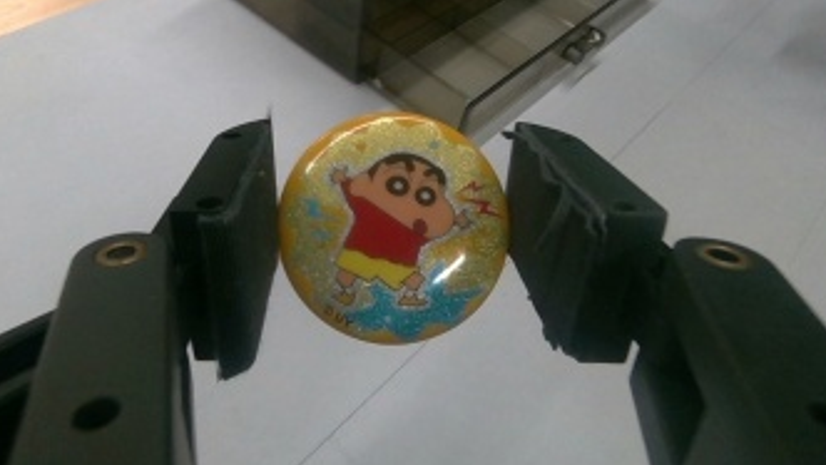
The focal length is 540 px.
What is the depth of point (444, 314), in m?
0.094
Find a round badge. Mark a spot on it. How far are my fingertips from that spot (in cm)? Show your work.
Where the fingertips would meet: pixel (379, 193), depth ≈ 10.8 cm
Round badge: pixel (394, 217), depth ≈ 9.4 cm
Ahead = object depth − fingertip depth = 9.4 − 10.8 = -1.4 cm
Right of the fingertips ≈ 0.2 cm
Down from the fingertips ≈ 0.5 cm
Straight-line distance = √(ahead² + right² + down²) = √((-1.4)² + 0.2² + 0.5²) = 1.5 cm
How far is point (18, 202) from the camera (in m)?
0.246
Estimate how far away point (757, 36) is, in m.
0.371
